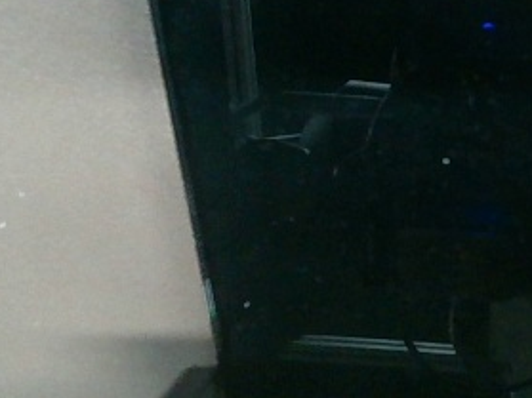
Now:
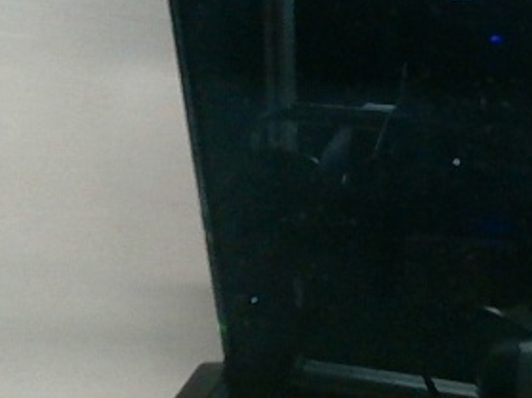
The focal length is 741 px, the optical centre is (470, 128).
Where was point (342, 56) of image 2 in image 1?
moved
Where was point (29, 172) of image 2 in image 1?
out of view
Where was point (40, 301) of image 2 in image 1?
out of view
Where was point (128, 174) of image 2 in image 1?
out of view
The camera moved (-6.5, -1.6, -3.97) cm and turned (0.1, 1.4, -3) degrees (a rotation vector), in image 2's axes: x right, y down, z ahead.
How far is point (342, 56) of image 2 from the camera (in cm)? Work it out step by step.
In image 1: it moved, so can't triangulate
Estimated depth: about 12.2 cm
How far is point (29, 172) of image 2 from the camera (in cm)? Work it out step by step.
In image 1: out of view, so can't triangulate
Estimated depth: about 17.7 cm
